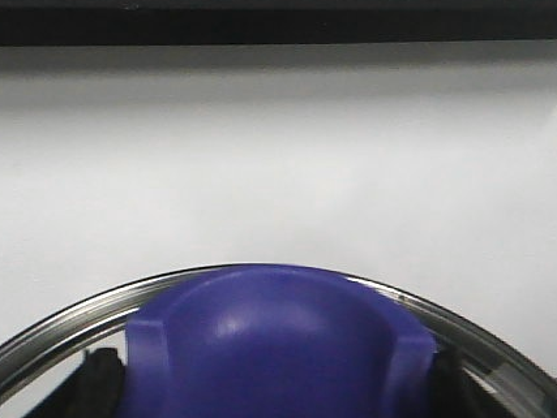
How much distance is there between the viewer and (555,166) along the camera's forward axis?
47.1 cm

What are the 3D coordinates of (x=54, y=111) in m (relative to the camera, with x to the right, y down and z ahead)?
(-0.122, -0.053, 0.350)

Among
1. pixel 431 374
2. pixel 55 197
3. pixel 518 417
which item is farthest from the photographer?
pixel 55 197

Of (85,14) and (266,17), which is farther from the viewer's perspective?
(266,17)

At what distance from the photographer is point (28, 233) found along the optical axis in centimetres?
37.1

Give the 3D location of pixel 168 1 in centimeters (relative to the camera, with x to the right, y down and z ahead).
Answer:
(-4.7, -9.0, 28.0)

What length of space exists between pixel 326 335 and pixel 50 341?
80 mm

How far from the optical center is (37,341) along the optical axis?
6.55 inches

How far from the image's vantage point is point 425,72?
0.414 metres

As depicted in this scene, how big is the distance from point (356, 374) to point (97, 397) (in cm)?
4.8

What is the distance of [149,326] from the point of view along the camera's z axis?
115 mm

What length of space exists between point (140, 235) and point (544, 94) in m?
0.289

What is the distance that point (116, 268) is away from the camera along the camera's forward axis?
39.7cm

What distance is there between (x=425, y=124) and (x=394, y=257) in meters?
0.097

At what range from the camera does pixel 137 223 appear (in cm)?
39.0

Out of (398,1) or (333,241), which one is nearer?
(398,1)

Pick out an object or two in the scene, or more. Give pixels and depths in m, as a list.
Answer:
- purple knob [274, 409]: 0.119 m

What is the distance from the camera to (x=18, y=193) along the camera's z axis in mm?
361
